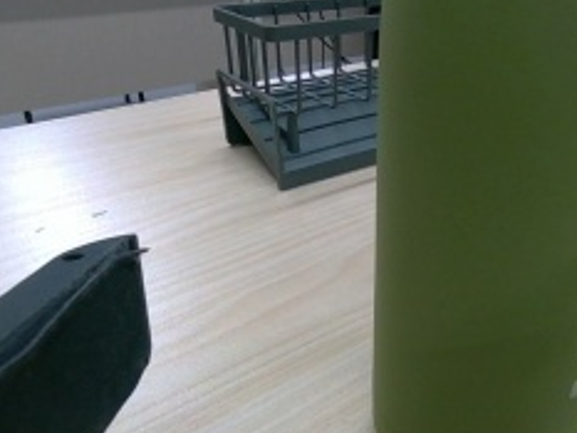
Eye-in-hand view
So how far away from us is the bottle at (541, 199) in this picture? It's about 99 mm away.
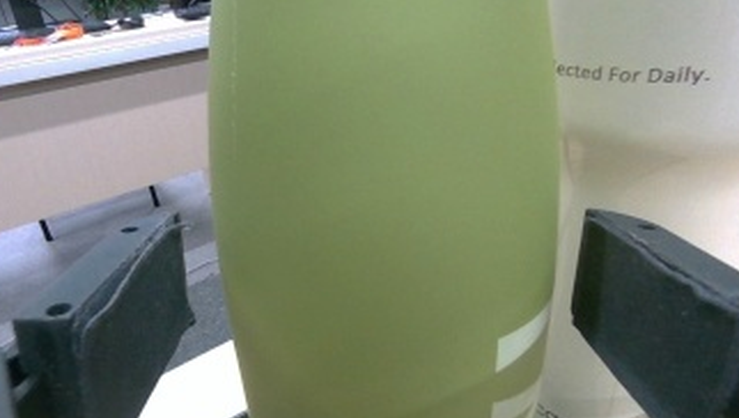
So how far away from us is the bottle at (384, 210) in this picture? It's about 56 mm away.
